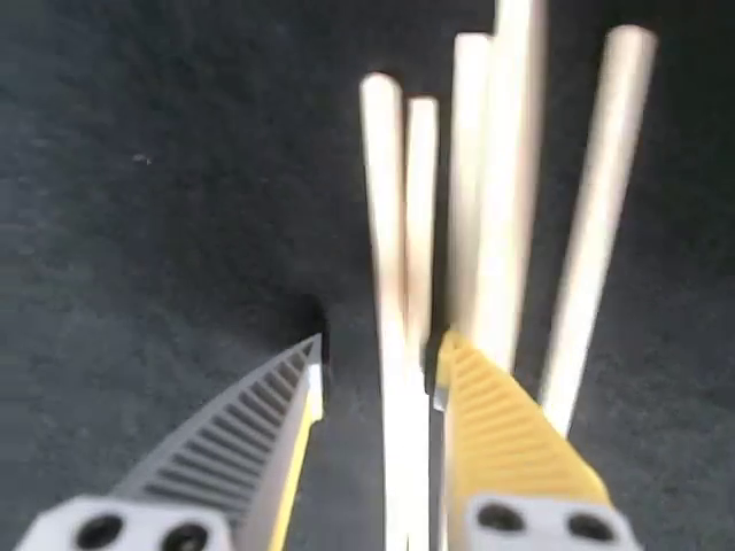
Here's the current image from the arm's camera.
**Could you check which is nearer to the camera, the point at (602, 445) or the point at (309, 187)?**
the point at (309, 187)

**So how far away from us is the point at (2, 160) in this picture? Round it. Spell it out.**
twelve centimetres

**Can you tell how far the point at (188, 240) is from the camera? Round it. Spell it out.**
thirteen centimetres

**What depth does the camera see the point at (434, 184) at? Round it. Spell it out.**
thirteen centimetres

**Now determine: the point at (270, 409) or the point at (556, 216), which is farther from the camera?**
the point at (556, 216)

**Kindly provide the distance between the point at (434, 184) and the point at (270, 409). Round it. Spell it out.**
six centimetres

